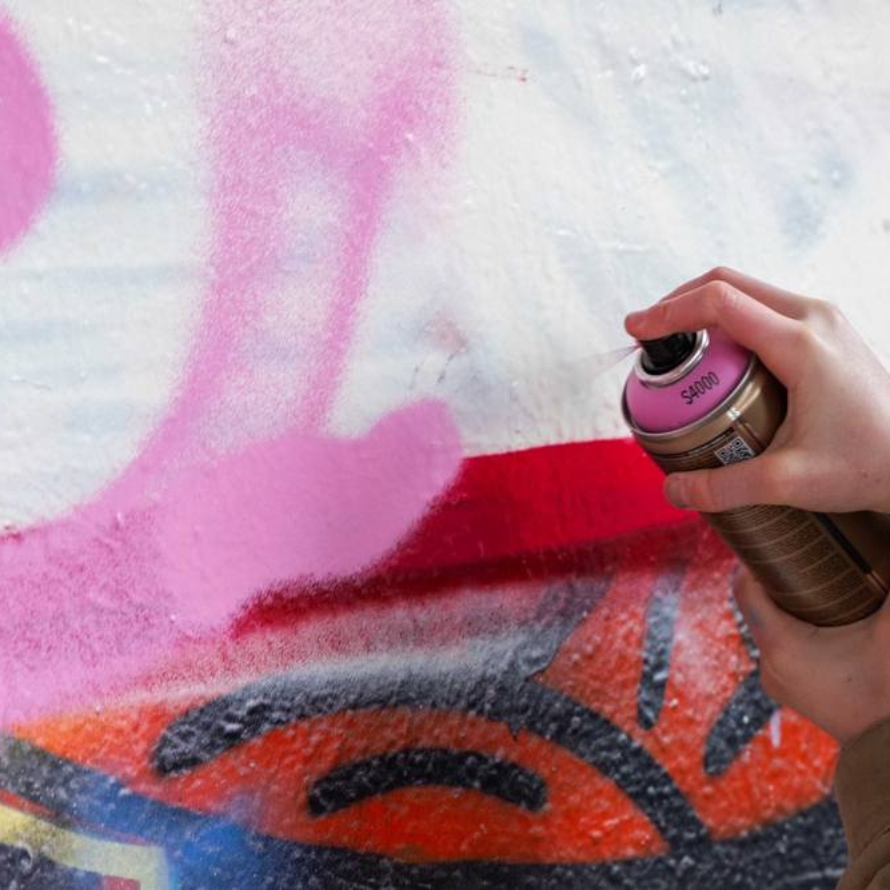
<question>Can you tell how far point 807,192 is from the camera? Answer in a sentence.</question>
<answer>In this image, the depth of point 807,192 is roughly 0.763 meters.</answer>
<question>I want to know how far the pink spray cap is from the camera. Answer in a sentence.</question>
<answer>Measured from the camera, the pink spray cap is 0.574 meters away.</answer>
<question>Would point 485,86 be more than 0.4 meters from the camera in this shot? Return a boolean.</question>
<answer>true</answer>
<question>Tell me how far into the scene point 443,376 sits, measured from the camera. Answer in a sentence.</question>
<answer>The distance between the camera and point 443,376 comes out to 0.656 meters.</answer>
